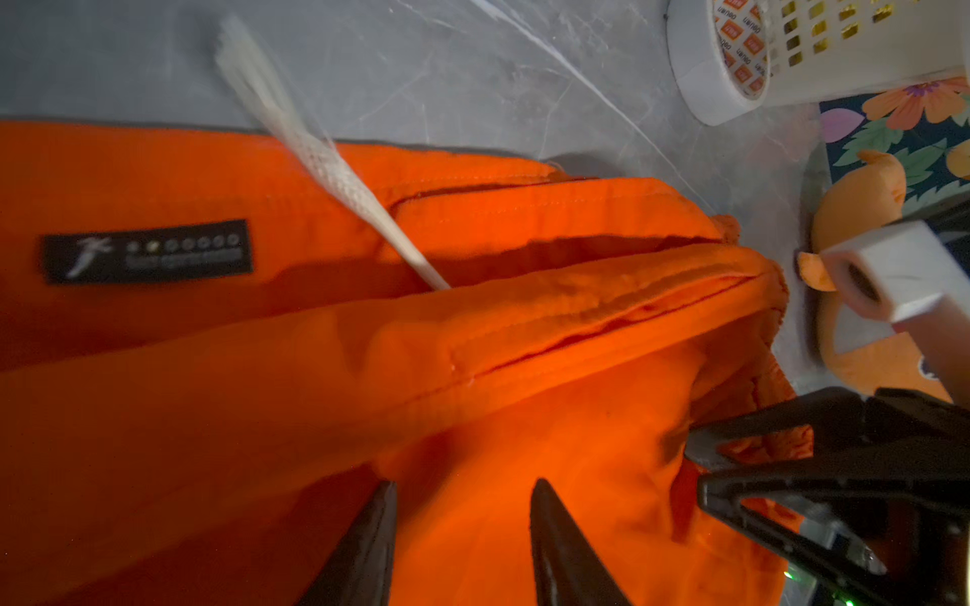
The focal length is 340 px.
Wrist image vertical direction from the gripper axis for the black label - up
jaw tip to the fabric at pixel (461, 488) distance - 0.6 inches
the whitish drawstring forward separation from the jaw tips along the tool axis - 1.7 inches
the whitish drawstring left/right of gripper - left
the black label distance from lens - 3.3 inches
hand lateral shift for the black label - left by 3.1 inches
